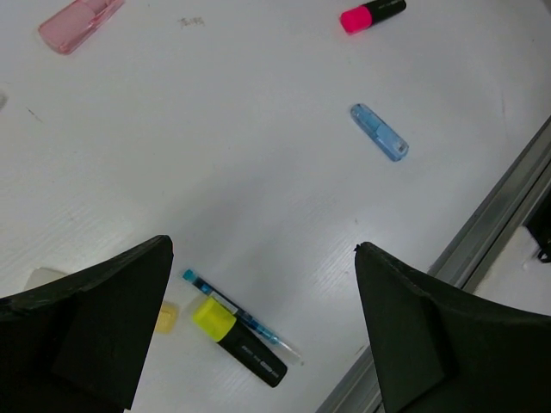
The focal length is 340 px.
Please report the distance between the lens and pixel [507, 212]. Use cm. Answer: 47.0 cm.
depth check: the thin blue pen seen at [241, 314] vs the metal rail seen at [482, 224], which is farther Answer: The metal rail.
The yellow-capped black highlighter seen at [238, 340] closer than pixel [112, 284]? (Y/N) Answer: N.
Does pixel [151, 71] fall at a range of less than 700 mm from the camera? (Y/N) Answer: Y.
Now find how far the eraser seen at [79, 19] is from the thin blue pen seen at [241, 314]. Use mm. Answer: 308 mm.
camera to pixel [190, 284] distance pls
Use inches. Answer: 12.2 in.
